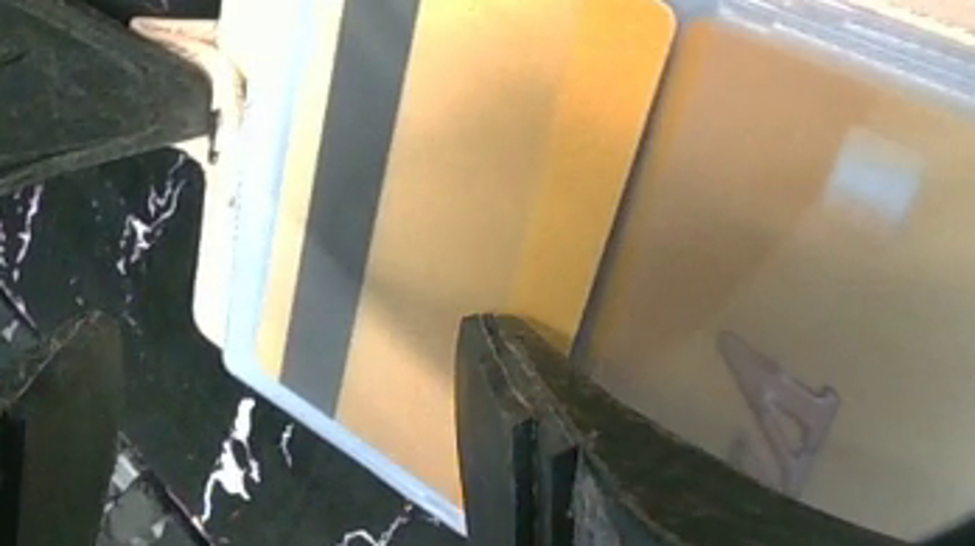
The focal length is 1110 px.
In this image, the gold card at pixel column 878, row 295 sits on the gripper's right.
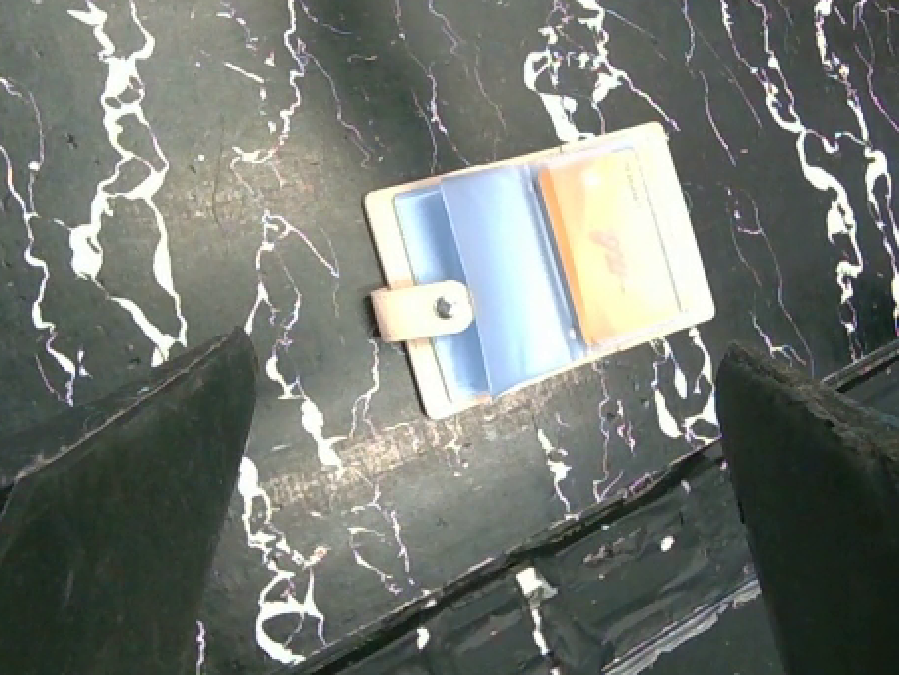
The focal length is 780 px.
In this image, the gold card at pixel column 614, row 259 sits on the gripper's right.
